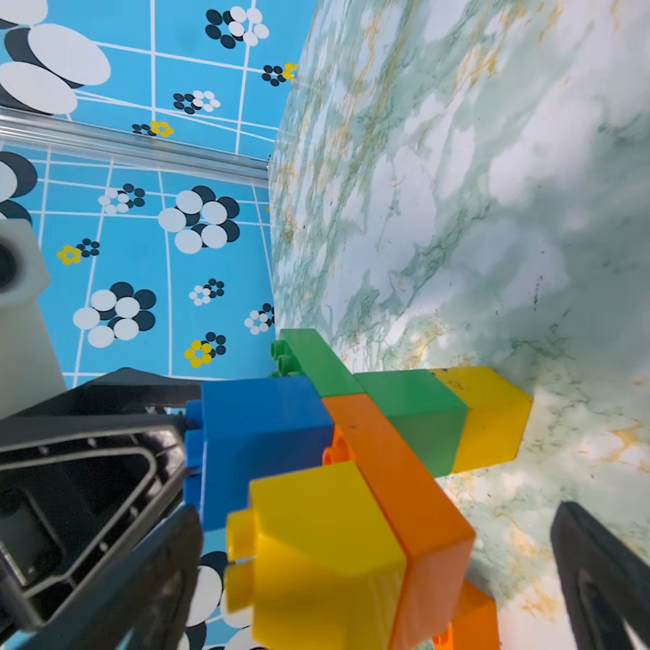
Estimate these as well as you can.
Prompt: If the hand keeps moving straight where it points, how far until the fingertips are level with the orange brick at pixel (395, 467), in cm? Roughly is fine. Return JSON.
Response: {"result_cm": 1}

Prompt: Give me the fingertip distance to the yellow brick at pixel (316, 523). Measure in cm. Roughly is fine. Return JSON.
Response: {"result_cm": 2}

